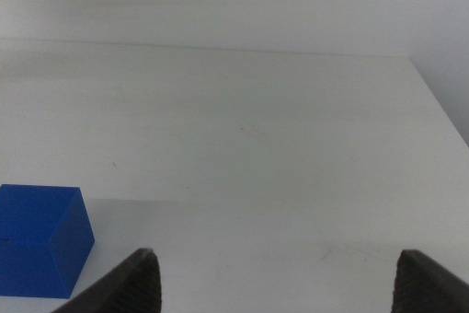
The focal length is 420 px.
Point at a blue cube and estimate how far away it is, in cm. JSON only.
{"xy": [30, 241], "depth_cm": 23.8}
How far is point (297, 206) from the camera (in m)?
0.348
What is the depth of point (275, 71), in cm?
56.9
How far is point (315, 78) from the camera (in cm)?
55.6
